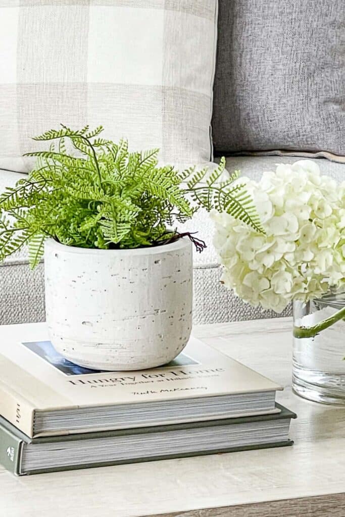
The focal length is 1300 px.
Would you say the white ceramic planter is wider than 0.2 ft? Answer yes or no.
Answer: Yes.
